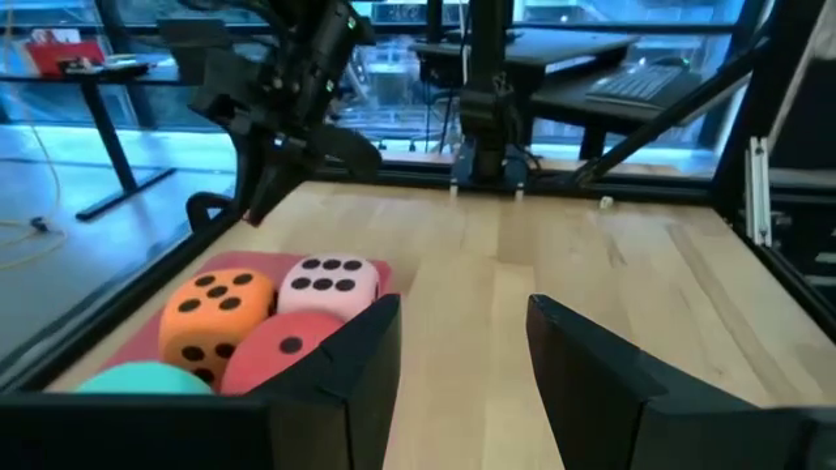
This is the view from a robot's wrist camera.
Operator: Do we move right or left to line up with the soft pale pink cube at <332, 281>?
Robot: Left
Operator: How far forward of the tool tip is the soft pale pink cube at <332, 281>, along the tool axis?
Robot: About 224 mm
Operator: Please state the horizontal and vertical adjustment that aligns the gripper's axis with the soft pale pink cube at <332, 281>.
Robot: Left: 86 mm; down: 98 mm
